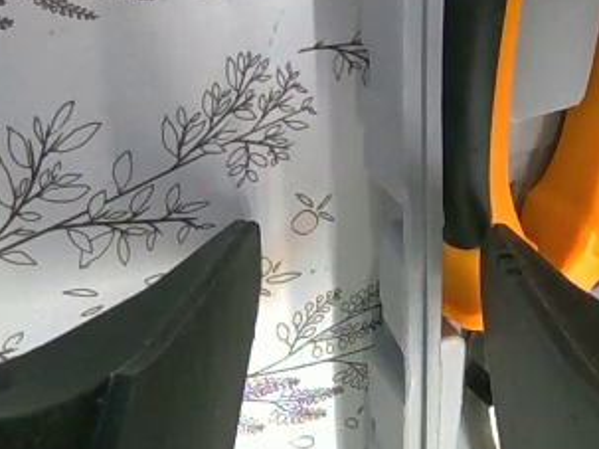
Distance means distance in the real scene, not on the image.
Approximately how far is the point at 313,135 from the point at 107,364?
7.5cm

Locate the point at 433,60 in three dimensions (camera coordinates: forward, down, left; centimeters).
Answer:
(12.4, -2.7, -2.2)

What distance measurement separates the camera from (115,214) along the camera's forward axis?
0.456 ft

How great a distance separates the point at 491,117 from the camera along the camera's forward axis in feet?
0.443

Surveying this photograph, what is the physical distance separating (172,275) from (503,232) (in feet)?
0.191

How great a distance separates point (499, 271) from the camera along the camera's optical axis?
0.124 m

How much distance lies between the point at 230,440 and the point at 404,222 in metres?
0.048

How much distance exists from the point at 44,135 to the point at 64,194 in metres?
0.011

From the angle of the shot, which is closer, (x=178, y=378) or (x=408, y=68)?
(x=178, y=378)

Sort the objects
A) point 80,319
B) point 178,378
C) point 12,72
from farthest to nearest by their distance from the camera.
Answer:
point 80,319
point 12,72
point 178,378

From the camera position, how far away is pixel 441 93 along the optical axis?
132 millimetres

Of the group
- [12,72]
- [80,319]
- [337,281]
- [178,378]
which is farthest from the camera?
[337,281]

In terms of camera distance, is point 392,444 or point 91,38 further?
point 392,444

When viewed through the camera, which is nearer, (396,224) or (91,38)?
(91,38)

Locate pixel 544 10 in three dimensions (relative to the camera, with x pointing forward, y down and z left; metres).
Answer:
(0.138, -0.040, -0.046)

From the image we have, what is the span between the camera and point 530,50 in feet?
0.461

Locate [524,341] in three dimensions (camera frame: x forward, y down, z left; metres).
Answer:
(0.103, 0.016, -0.030)

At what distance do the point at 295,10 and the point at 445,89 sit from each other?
0.101ft

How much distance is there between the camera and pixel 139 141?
5.31 inches

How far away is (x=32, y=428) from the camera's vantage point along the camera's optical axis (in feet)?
0.189

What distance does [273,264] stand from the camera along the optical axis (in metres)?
0.159

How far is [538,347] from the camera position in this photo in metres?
0.094
